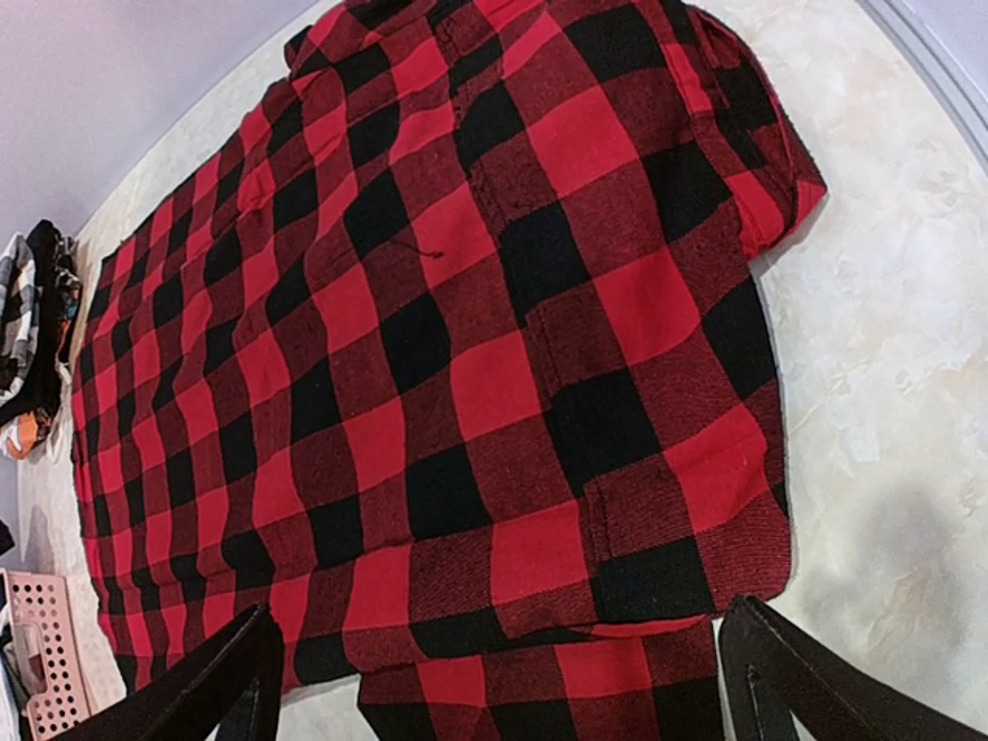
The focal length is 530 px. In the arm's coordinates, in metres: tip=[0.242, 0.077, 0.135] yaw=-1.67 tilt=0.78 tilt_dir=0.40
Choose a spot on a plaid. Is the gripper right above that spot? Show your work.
Plaid: at (426, 389)
Going straight down, the gripper lands at: (618, 566)
Offset right in the image ~ -0.093 m
Offset up in the image ~ 0.079 m
Image right, in the arm's axes = (cos(yaw), sin(yaw)) = (cos(-1.67), sin(-1.67)) = (-0.099, -0.995)
Image up, in the arm's axes = (-sin(yaw), cos(yaw)) = (0.995, -0.099)
Move = offset right * image right + offset up * image up = -0.093 * (-0.099, -0.995) + 0.079 * (0.995, -0.099) = (0.088, 0.085) m
Goal = tip + move = (0.242, 0.077) + (0.088, 0.085) = (0.330, 0.162) m
Length of the move = sqrt(0.088**2 + 0.085**2) = 0.122 m
Lined up (within 0.02 m)? 0.122 >= 0.02, so no
